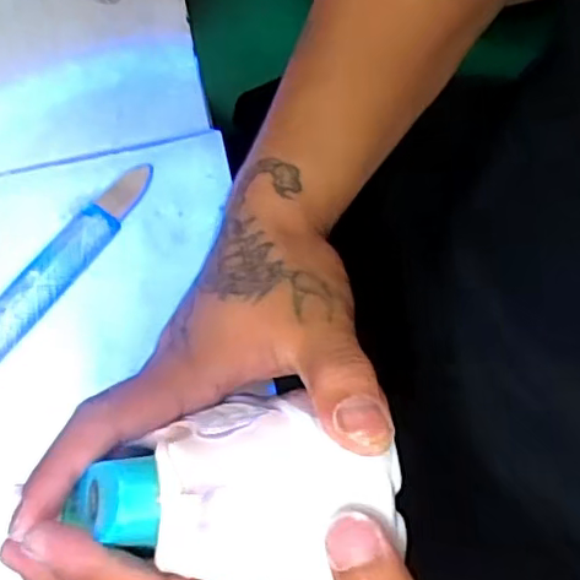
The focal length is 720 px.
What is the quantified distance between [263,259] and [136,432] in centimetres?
8.6

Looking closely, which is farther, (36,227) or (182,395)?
(36,227)

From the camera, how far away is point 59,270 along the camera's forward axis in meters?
0.43

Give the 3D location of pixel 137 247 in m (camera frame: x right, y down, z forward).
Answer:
(-0.096, -0.027, 0.449)

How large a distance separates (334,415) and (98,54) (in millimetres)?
342

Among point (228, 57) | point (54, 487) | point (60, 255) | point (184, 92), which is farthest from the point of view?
point (228, 57)

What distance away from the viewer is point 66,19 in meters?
0.48

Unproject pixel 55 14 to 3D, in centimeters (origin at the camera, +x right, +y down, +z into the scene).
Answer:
(-16.4, -19.3, 48.1)

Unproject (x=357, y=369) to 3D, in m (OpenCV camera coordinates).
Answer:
(0.023, 0.027, 0.252)

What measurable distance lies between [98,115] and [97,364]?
0.540ft

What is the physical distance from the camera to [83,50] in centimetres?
47.7

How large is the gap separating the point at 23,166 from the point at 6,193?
22mm

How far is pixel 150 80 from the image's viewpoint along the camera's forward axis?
0.47 m

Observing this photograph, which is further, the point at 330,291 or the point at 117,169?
the point at 117,169

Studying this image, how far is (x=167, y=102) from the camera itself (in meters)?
0.47

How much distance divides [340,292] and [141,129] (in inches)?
9.46

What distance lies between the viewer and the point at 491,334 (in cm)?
37.2

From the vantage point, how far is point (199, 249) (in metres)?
0.45

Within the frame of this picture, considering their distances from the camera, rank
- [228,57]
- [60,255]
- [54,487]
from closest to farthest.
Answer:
[54,487], [60,255], [228,57]

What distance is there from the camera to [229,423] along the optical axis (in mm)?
259

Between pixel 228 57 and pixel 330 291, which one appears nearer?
pixel 330 291

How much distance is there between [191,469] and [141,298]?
224mm

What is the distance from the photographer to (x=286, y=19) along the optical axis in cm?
121.4
